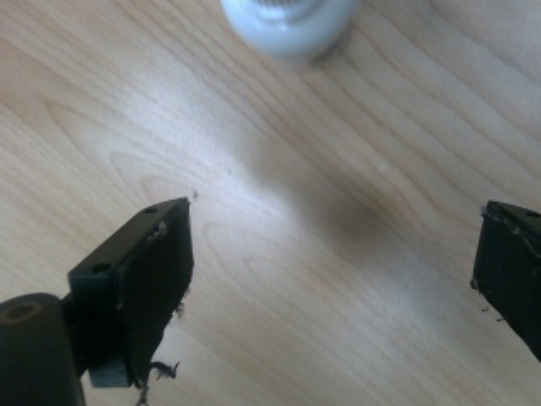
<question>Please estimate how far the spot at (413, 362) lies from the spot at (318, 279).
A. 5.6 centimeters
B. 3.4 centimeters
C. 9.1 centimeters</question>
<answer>A</answer>
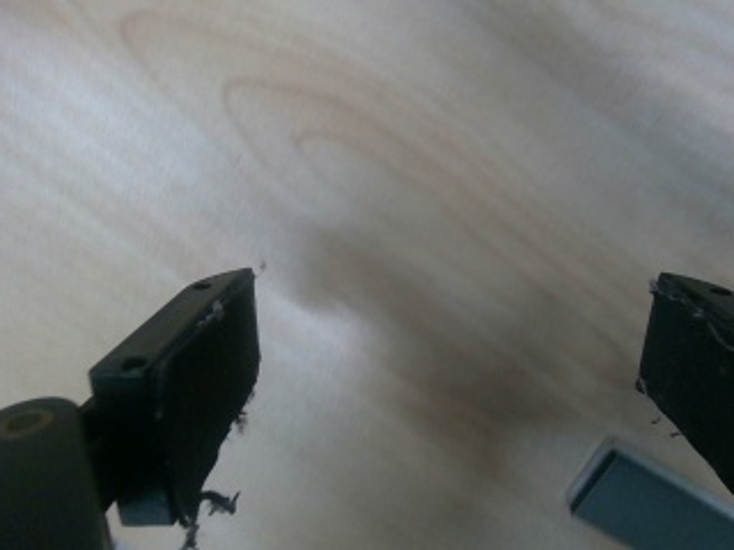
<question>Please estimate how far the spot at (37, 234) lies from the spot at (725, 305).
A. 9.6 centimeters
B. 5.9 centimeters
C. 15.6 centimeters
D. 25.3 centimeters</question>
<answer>C</answer>
